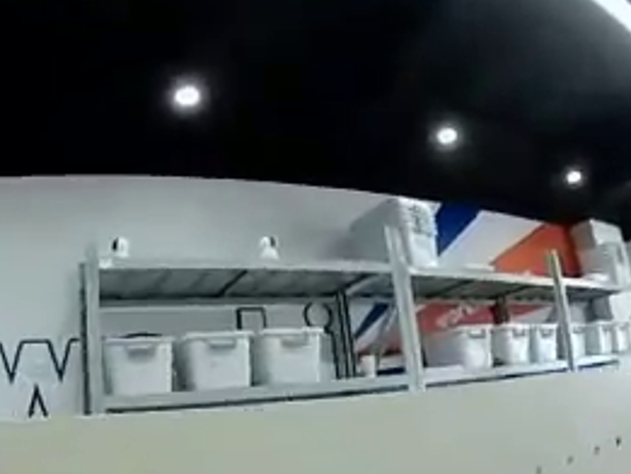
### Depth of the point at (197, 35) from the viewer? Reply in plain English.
Roughly 2.38 meters.

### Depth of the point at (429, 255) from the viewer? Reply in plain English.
Roughly 2.97 meters.

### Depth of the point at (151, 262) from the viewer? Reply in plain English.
Roughly 2.03 meters.

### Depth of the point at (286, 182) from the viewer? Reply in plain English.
Roughly 3.43 meters.

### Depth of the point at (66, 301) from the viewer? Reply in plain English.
Roughly 2.34 meters.

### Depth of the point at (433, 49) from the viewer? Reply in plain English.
Roughly 2.80 meters.

